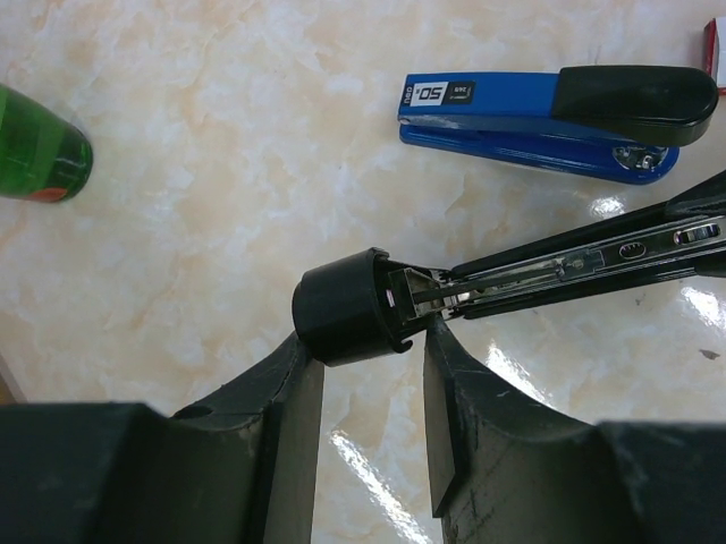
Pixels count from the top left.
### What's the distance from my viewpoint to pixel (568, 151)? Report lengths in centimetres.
24.4 cm

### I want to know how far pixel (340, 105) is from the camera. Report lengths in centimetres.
28.5 cm

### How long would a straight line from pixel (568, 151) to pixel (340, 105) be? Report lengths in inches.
5.6 in

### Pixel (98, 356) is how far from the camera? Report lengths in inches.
12.0 in

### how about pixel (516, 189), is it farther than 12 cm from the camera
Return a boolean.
True

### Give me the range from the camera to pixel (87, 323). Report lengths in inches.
12.2 in

